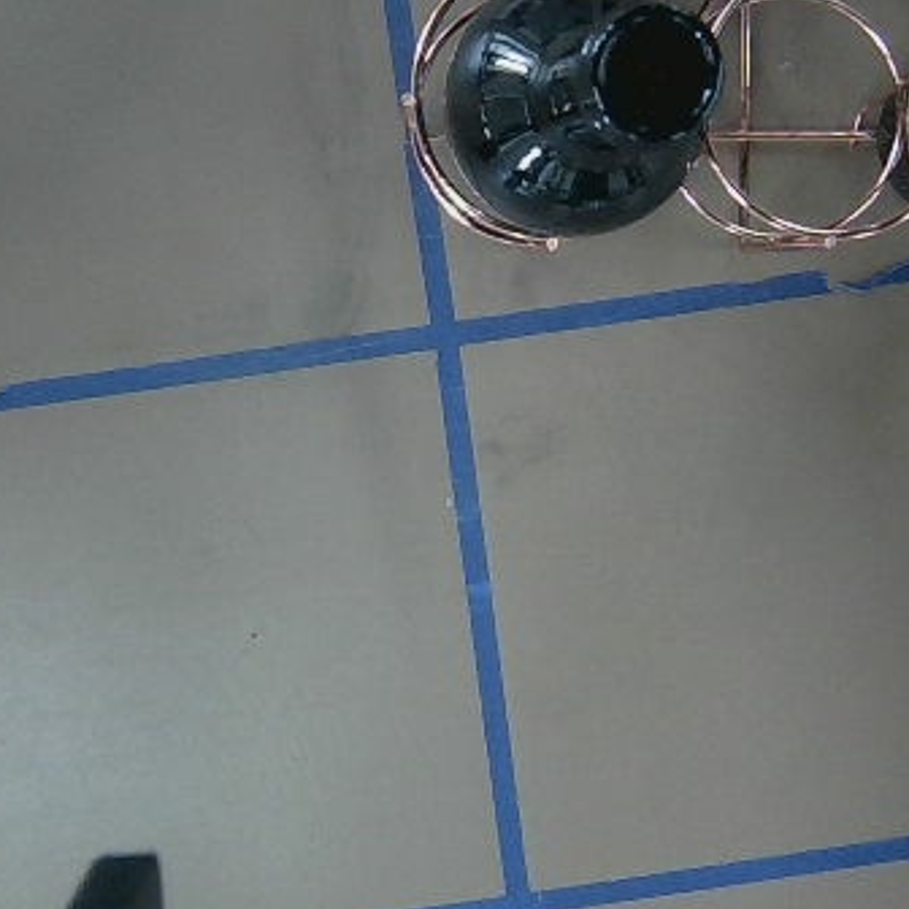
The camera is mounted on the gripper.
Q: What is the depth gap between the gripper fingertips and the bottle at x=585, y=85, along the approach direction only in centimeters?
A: 12.4
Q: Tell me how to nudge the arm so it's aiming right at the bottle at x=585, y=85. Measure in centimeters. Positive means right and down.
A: 1.8, -11.5
